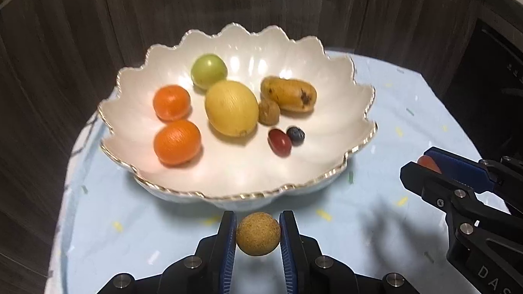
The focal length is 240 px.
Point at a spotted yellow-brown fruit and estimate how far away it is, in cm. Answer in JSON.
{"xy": [288, 94], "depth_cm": 25.2}
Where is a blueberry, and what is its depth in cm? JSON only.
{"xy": [296, 135], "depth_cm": 24.1}
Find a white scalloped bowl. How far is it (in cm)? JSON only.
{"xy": [341, 112], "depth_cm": 24.9}
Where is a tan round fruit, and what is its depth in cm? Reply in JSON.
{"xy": [259, 234], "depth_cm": 10.7}
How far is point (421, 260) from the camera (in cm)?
16.9
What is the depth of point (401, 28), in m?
0.474
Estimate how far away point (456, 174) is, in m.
0.115
